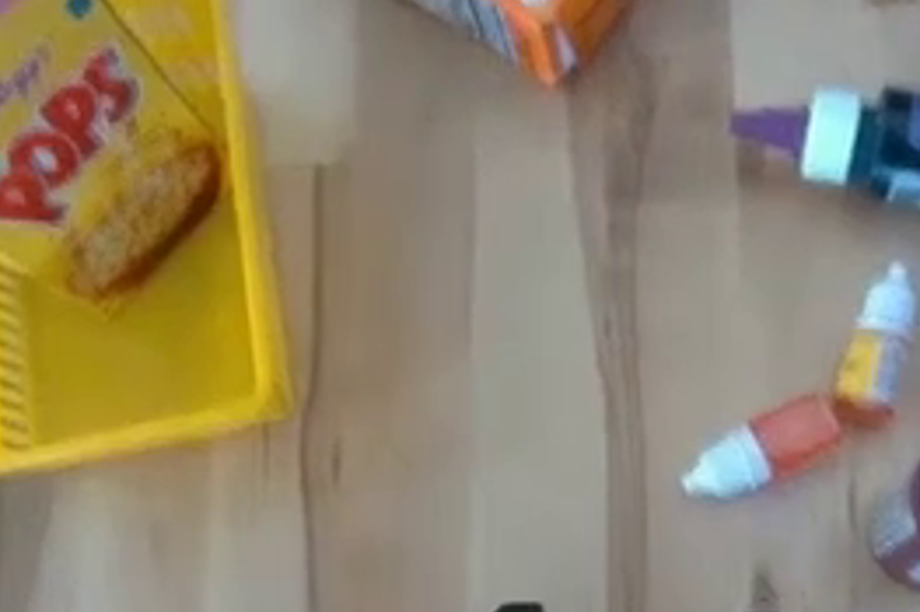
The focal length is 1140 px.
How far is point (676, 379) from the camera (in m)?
0.364
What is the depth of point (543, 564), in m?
0.357
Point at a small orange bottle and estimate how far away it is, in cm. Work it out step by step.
Pixel: (781, 445)
Endpoints: (683, 487), (837, 419)
Size in pixels = √((837 - 683)² + (487 - 419)²) = 168 px
Real size ≈ 5.0 cm
Distance from the camera = focal length × real size / size in pixels = 1140 × 5.0 / 168 = 33.9 cm
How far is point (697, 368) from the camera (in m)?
0.363
